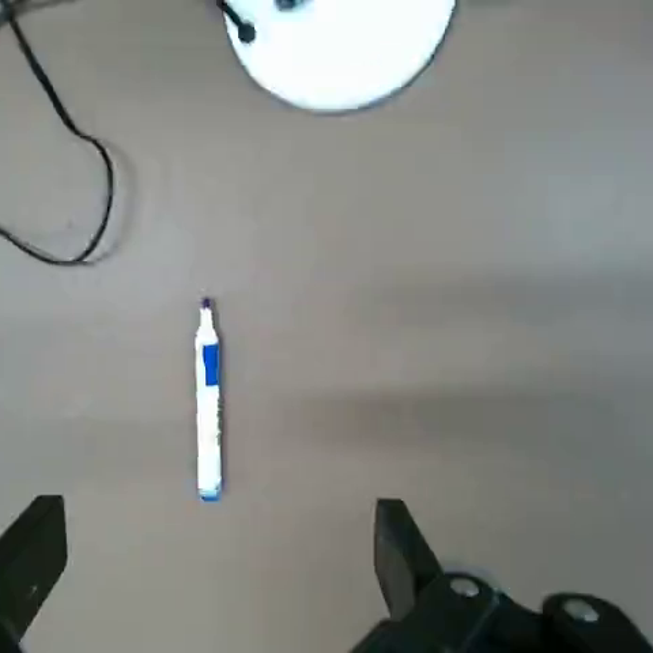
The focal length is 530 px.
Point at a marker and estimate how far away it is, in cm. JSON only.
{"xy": [210, 422], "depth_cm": 35.6}
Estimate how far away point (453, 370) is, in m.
0.335
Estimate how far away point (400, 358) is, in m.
0.339
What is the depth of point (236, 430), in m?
0.360
